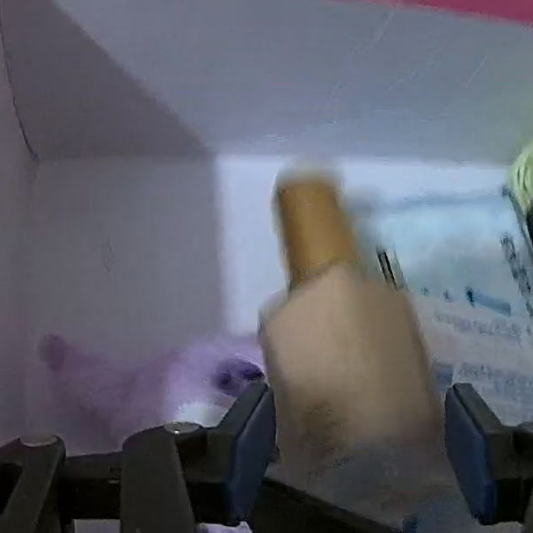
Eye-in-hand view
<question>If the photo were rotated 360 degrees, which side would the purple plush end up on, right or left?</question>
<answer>left</answer>
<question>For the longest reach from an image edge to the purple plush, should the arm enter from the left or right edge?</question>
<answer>right</answer>
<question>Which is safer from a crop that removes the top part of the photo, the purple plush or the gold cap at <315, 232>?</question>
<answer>the purple plush</answer>
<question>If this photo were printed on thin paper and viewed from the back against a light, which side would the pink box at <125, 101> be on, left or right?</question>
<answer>right</answer>
